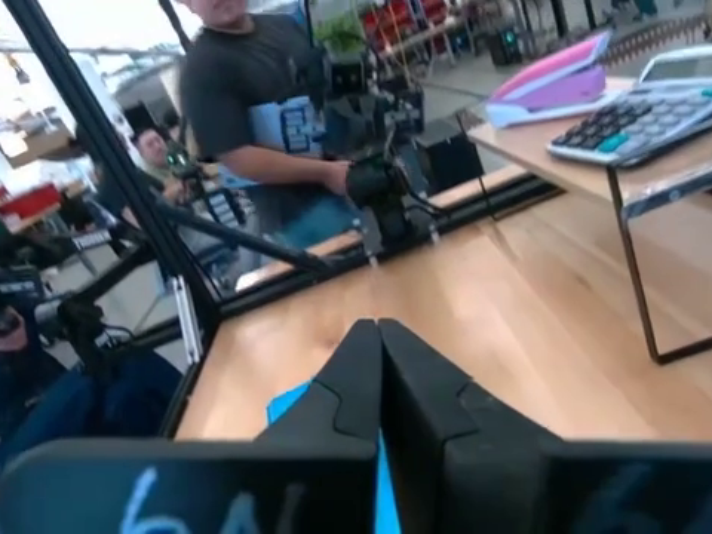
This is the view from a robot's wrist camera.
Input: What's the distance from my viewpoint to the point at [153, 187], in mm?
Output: 816 mm.
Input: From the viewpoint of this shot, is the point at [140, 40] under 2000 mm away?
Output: Nope
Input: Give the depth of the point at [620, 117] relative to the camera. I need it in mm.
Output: Estimated at 452 mm.
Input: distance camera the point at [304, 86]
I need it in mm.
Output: It's 659 mm away.
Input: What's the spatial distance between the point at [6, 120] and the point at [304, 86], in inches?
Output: I'd say 181.3 in.
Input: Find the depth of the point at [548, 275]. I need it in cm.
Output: 58.8 cm.
